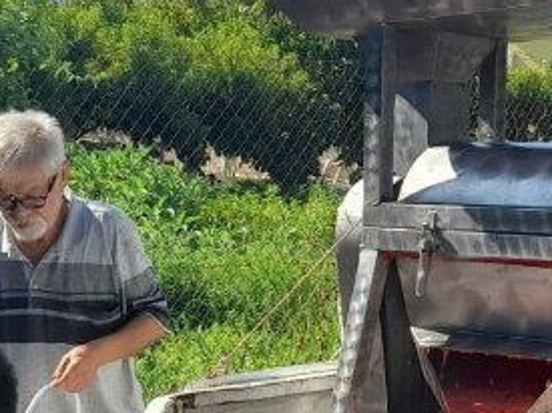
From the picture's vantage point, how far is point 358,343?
3309 mm

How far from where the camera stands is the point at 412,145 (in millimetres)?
3558

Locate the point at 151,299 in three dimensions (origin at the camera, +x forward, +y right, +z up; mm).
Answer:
(4094, -384, -288)

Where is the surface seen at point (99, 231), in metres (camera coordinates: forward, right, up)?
(4.08, -0.54, -0.08)

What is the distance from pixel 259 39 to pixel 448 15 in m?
12.0

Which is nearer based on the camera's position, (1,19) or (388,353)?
(388,353)

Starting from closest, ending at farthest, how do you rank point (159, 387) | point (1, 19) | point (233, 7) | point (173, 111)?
point (1, 19) → point (159, 387) → point (173, 111) → point (233, 7)

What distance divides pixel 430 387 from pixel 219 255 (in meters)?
6.26

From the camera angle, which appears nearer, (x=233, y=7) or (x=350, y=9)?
(x=350, y=9)

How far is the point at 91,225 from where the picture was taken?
13.4 ft

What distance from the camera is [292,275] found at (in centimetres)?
934

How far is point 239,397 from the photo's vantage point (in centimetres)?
349

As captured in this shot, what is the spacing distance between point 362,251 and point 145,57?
1001 cm

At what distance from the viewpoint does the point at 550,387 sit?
2830 millimetres

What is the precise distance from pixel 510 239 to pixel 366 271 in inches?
16.8

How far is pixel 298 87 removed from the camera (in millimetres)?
13704

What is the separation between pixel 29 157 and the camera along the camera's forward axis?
393cm

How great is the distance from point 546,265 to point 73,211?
1.66 meters

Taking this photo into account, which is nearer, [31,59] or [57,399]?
[57,399]

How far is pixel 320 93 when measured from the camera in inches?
549

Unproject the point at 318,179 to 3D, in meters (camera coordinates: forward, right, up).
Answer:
(12.54, 0.40, 0.26)

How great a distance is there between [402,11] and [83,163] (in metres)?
7.56

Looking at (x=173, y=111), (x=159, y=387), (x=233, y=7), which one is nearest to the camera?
(x=159, y=387)
